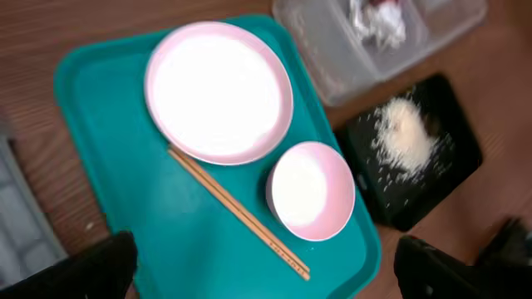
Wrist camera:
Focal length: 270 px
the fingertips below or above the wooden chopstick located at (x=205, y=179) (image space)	below
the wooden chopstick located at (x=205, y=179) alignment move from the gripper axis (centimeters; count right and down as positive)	(-7.3, 10.2)
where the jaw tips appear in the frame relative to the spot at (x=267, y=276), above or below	above
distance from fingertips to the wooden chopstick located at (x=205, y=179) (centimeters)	24.1
